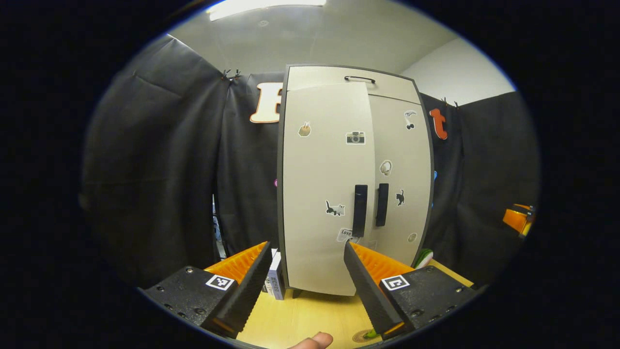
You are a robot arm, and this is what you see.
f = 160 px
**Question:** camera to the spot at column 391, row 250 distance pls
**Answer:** Approximately 42cm.

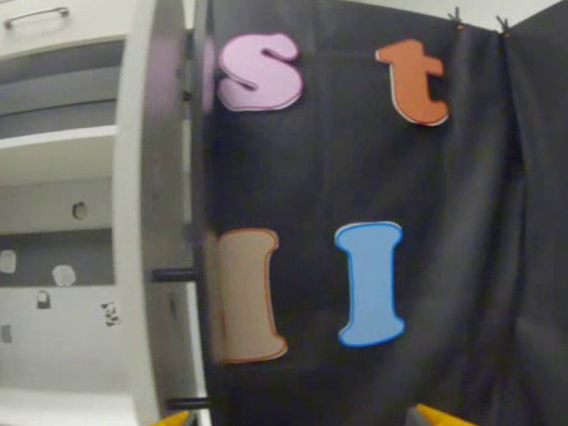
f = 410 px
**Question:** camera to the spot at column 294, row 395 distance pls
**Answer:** Approximately 83cm.

